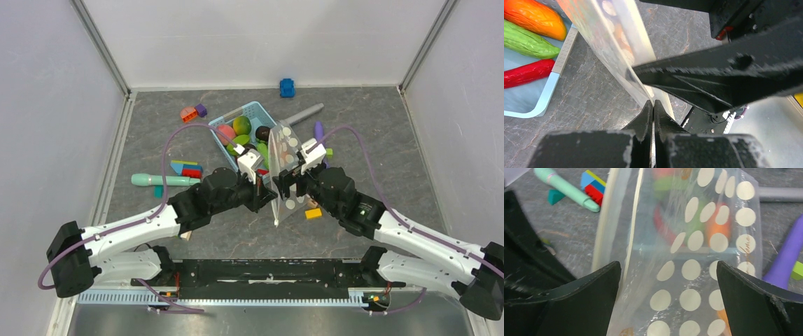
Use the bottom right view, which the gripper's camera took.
Check: the purple stick seen at [789, 248] lies to the left of the end effector? Answer yes or no.
no
Forward distance along the approach axis, fingertips to the purple stick seen at [789, 248] (inches)?
4.9
